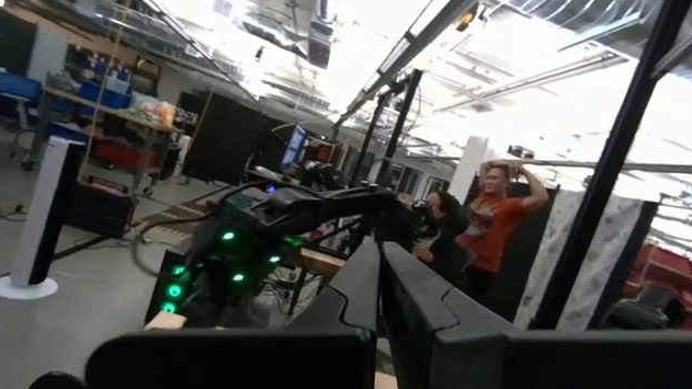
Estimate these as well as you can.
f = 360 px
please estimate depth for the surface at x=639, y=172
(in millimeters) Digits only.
3511
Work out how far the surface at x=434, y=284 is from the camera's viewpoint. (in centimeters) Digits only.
7.4
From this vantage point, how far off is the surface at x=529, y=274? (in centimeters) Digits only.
293.0
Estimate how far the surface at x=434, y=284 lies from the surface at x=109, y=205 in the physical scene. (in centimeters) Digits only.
361.3
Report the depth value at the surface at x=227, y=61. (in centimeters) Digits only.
486.8
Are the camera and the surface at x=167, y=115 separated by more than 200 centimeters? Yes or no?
Yes
